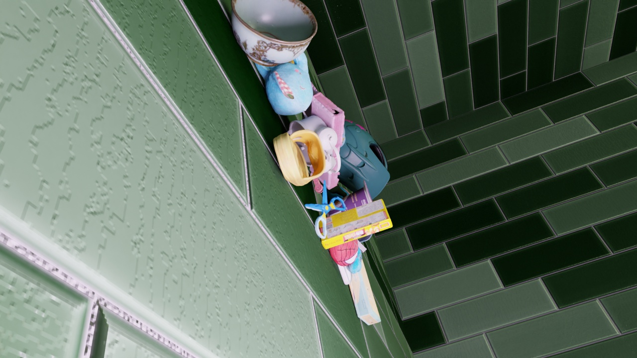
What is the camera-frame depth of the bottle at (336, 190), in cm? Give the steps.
Edges: (327, 192), (349, 192)
Real span across the line of sight ≈ 6.3 cm
Span in pixels = 349 − 327 = 22 px
Focal length ≈ 460 px
Distance = focal length × real span / span in pixels = 460 × 6.3 / 22 = 131.7 cm
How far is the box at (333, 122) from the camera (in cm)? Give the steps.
Edges: (319, 92), (329, 189)
Real span across the line of sight ≈ 23.2 cm
Span in pixels = √((329 − 319)² + (189 − 92)²) = 98 px
Distance = focal length × real span / span in pixels = 460 × 23.2 / 98 = 108.9 cm
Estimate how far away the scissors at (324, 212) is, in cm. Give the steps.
Edges: (343, 199), (315, 231)
Real span across the line of sight ≈ 9.0 cm
Span in pixels = √((343 − 315)² + (231 − 199)²) = 43 px
Distance = focal length × real span / span in pixels = 460 × 9.0 / 43 = 96.3 cm
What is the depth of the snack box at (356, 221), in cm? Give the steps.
Edges: (321, 240), (390, 218)
Real span across the line of sight ≈ 15.7 cm
Span in pixels = √((390 − 321)² + (240 − 218)²) = 72 px
Distance = focal length × real span / span in pixels = 460 × 15.7 / 72 = 100.3 cm
